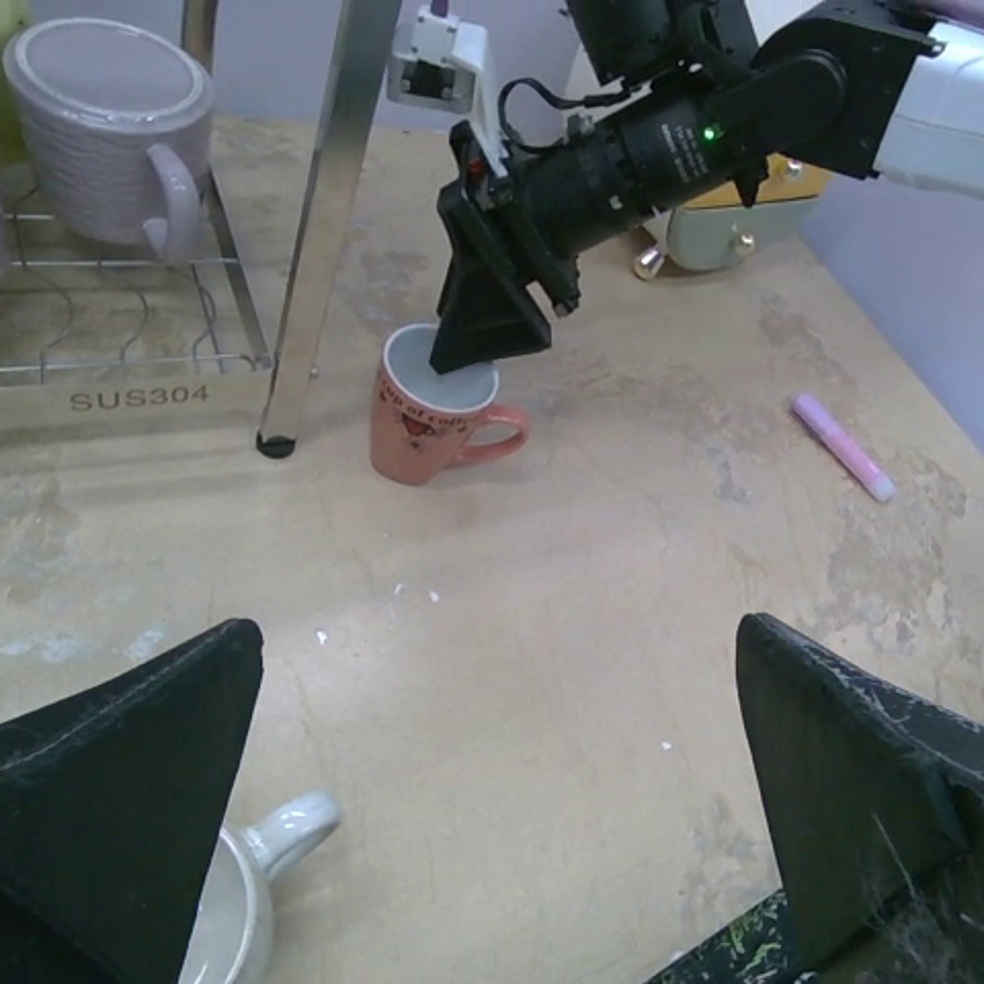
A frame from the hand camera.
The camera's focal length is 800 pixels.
**Question:** Which way do you tap the handle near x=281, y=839, left or right in this view, to close the gap between it and the cup?
**Answer:** right

**Question:** If the handle and the cup exchange spots in this image, where does the cup sit relative to the handle, left or right?
**Answer:** left

**Question:** Were the photo printed and hung upside down on a wall, which of the handle or the cup would be seen nearer the ceiling?
**Answer:** the handle

**Question:** When painting this scene from back to front, would the cup be painted after the handle?
**Answer:** no

